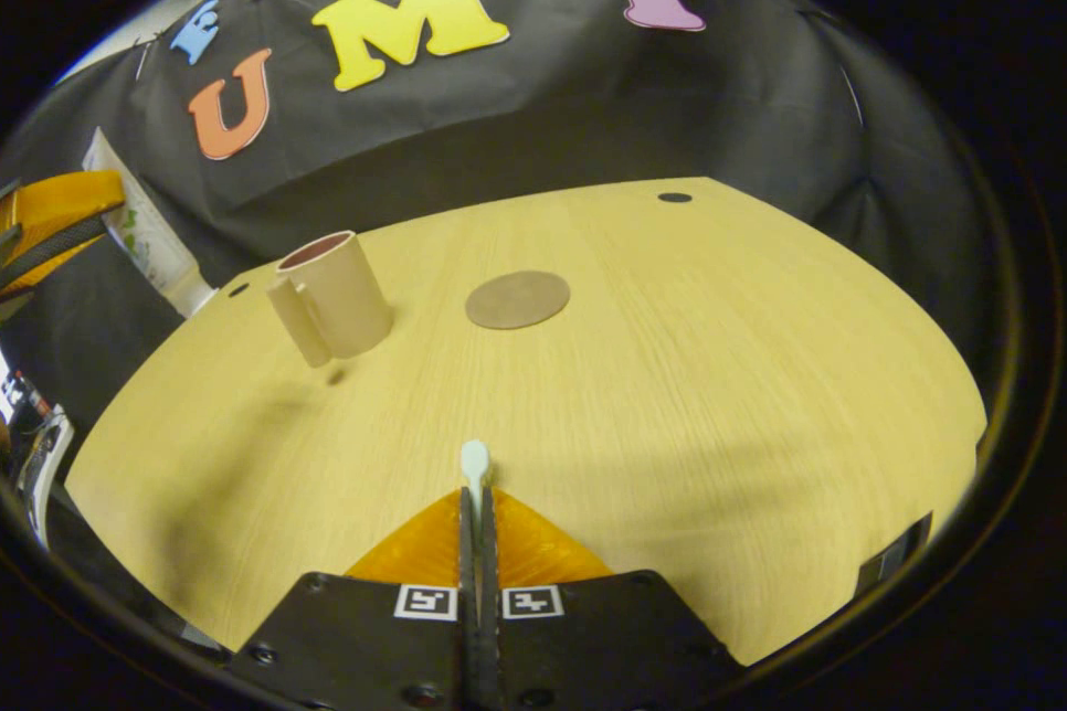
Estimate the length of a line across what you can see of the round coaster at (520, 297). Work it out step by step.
True span: about 10.0 cm
Edge pixels: (466, 312), (568, 287)
Span in the image = sqrt((568 - 466)^2 + (312 - 287)^2) = 105 px
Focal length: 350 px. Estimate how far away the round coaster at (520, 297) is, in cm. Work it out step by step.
Depth = focal length * true span / span in the image = 350 * 10.0 / 105 = 33.3 cm
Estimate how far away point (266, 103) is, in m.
0.514
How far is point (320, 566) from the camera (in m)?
0.144
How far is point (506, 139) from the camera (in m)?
0.547
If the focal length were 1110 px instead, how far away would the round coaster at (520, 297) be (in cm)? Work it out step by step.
Depth = focal length * true span / span in the image = 1110 * 10.0 / 105 = 105.7 cm
